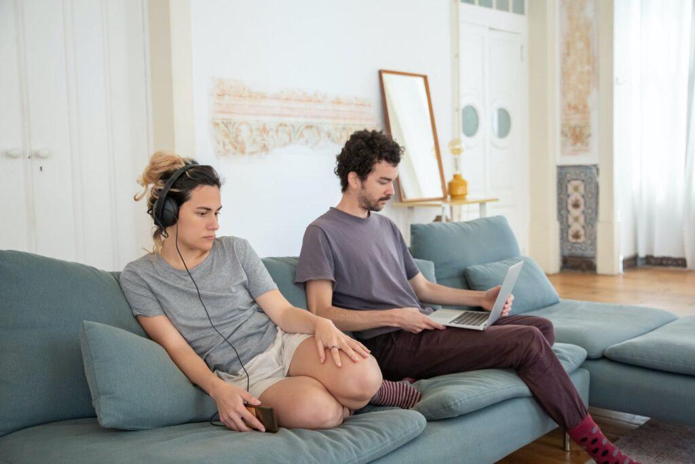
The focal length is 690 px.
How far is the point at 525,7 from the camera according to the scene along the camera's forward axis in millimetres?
6879

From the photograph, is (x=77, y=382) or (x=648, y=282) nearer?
(x=77, y=382)

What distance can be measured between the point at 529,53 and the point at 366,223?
506 cm

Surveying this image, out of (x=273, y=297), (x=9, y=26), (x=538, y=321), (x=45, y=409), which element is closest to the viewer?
(x=45, y=409)

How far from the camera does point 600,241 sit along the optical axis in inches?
269

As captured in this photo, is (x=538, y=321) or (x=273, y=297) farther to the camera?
(x=538, y=321)

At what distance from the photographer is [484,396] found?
2062 mm

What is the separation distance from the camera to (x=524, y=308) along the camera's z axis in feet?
10.8

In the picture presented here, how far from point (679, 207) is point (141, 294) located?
6.19m

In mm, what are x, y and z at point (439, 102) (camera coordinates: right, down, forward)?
(758, -1071, 5723)

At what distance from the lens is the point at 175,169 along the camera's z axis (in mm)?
2002

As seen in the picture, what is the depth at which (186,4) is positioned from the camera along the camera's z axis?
3934mm

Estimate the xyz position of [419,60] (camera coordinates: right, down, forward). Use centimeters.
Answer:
(57, -137, 554)

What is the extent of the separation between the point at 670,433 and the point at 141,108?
315cm

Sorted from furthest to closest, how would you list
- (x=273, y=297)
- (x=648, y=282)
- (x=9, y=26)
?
(x=648, y=282) → (x=9, y=26) → (x=273, y=297)

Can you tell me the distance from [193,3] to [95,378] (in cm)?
290

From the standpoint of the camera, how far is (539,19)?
6.84 m

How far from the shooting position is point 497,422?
211cm

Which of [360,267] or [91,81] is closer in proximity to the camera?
[360,267]

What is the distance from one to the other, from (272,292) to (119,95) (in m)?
2.30

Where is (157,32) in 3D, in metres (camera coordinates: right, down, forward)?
(-1.08, -1.13, 3.94)

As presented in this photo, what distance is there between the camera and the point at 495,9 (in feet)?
21.5

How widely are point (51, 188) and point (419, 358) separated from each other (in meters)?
2.33
